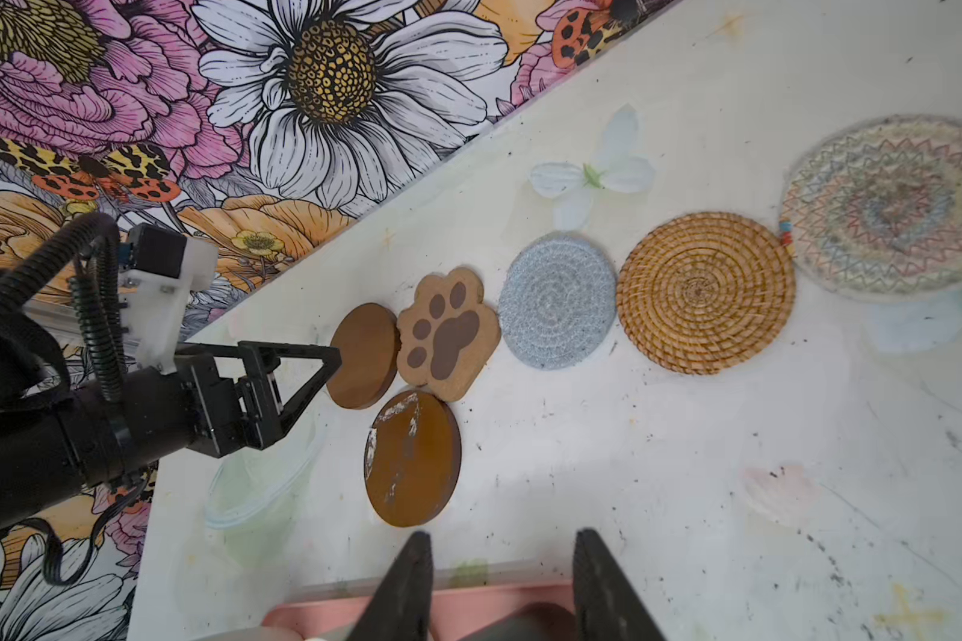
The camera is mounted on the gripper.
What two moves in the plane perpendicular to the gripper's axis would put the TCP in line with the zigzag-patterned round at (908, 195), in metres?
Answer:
right 0.23 m, then up 0.04 m
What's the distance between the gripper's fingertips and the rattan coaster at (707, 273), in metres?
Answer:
0.24 m
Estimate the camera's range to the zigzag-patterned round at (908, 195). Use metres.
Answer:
0.23 m
